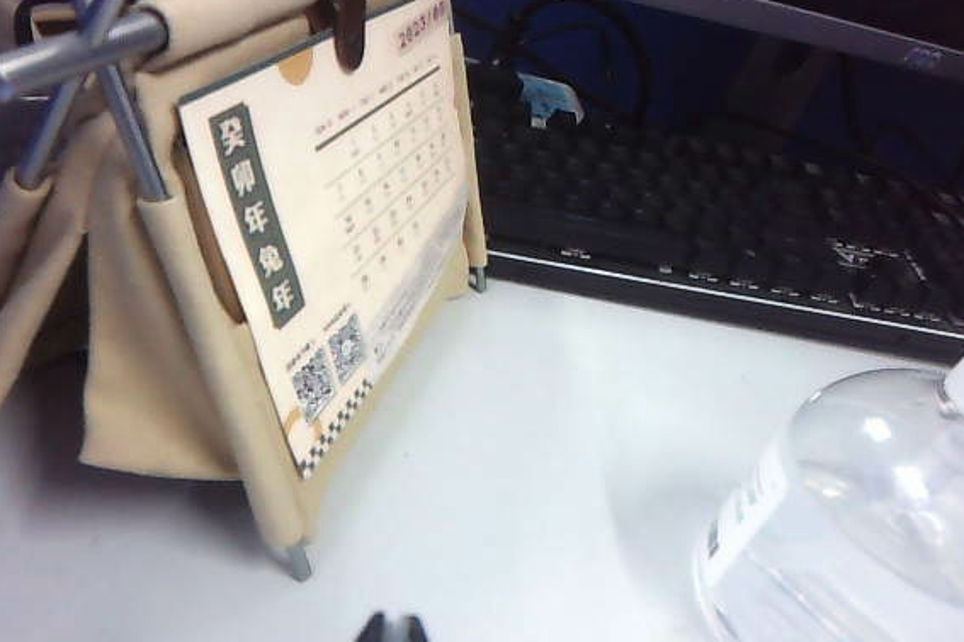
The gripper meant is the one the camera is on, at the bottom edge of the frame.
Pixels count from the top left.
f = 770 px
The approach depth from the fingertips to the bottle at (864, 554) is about 4 in.
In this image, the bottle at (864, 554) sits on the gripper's right.
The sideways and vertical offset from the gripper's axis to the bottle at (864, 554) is 5 in to the right and 3 in down.
